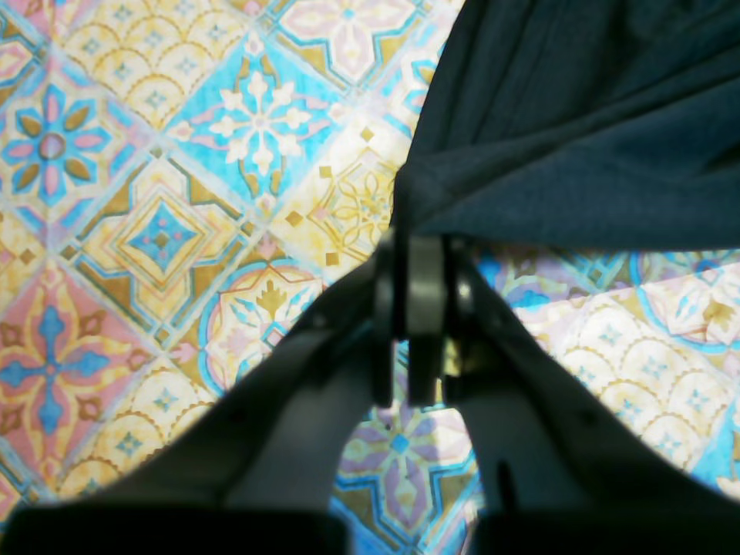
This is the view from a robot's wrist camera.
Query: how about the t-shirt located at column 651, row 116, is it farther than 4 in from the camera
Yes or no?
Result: Yes
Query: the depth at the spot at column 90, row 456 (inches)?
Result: Roughly 9.5 in.
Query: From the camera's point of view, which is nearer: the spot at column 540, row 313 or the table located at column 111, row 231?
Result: Going with the spot at column 540, row 313.
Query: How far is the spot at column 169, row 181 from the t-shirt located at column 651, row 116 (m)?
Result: About 0.275 m, straight-line.
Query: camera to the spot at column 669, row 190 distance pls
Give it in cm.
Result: Close to 20.5 cm.
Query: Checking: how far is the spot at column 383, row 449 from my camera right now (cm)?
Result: Depth: 22.3 cm.
